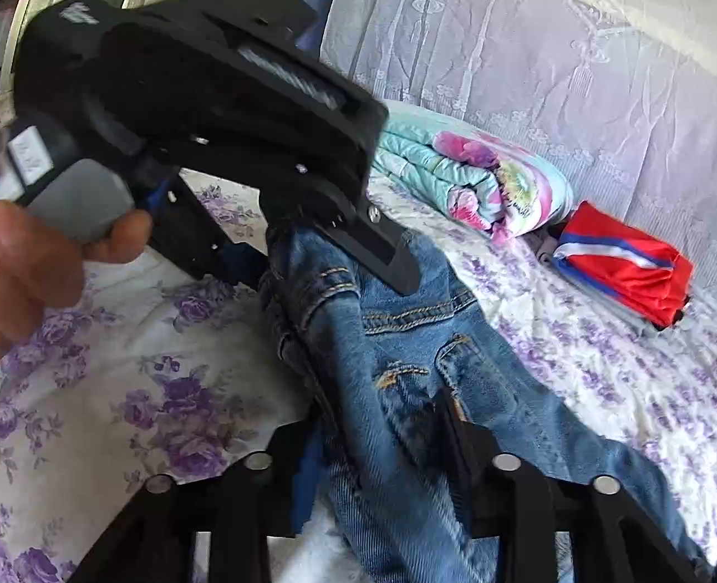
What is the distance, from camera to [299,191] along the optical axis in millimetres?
98

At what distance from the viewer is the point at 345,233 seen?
11.5cm

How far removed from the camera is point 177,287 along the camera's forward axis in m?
0.17

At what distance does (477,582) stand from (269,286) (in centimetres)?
14.6

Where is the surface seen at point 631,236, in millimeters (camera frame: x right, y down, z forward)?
(445, -99, 427)

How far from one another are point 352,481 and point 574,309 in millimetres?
391

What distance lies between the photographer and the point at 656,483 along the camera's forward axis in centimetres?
12.4

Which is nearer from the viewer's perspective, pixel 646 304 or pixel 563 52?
pixel 646 304

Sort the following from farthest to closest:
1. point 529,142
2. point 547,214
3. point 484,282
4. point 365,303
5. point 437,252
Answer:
point 529,142 → point 547,214 → point 484,282 → point 437,252 → point 365,303

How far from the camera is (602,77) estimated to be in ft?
1.74

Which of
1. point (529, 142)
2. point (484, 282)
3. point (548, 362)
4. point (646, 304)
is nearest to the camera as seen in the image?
point (548, 362)

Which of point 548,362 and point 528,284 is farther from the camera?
point 528,284

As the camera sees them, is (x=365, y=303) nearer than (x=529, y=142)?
Yes

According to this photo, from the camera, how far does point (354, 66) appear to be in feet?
2.99

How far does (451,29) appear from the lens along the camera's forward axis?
69.7 centimetres

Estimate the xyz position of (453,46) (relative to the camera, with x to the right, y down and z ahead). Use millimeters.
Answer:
(235, -659, 719)

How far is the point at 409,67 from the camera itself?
2.687 ft

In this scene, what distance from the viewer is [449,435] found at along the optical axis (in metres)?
0.09

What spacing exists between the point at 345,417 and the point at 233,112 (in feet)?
0.31

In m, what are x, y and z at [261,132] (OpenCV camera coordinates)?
(-0.026, -0.042, 0.081)

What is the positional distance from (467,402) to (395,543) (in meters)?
0.09

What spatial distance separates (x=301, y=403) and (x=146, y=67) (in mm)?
137

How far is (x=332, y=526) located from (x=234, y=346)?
9.0 centimetres
